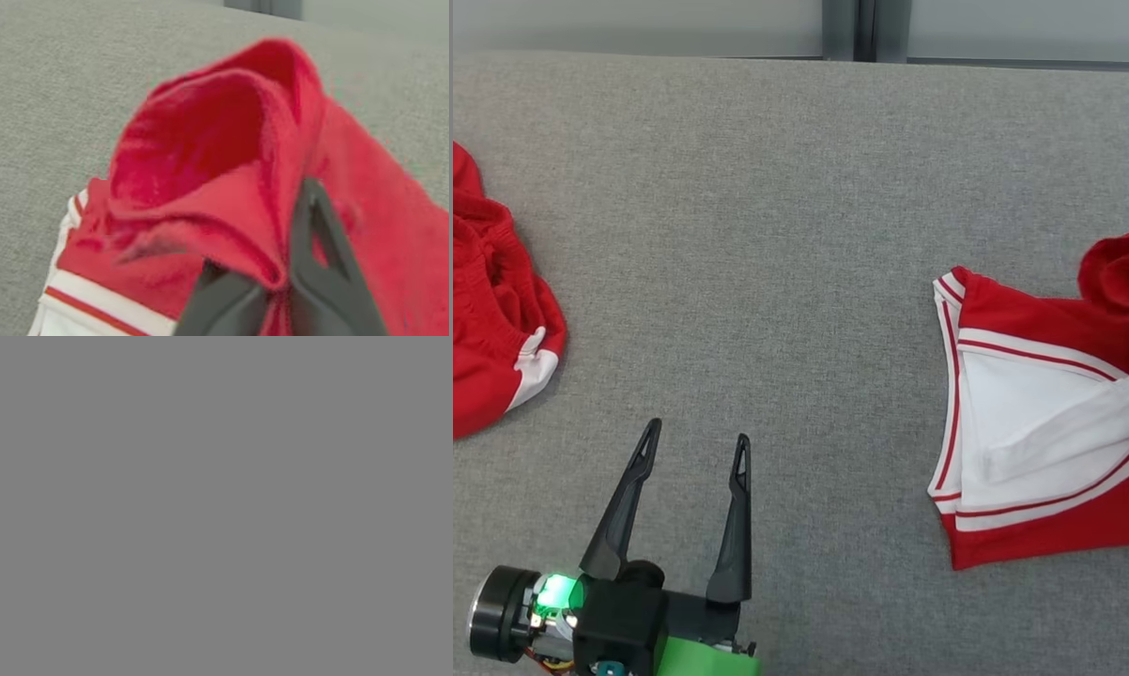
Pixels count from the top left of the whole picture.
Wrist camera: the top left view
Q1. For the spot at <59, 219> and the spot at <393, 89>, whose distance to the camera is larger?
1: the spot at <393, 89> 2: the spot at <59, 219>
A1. 1

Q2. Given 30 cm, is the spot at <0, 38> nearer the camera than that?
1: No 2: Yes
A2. 1

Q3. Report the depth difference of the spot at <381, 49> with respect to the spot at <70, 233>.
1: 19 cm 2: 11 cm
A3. 2

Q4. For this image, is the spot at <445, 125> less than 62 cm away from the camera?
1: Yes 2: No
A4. 1

